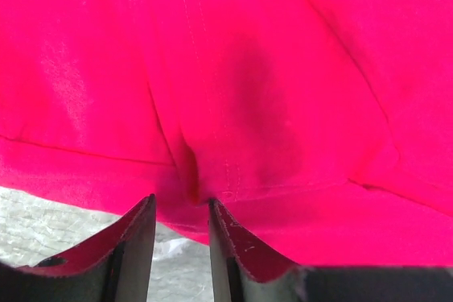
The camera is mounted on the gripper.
- Tell me the sideways distance I'd have to cover to line up with the red cloth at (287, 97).
- right by 5.1 cm
- Estimate the distance from the camera to the red cloth.
- 15.4 cm
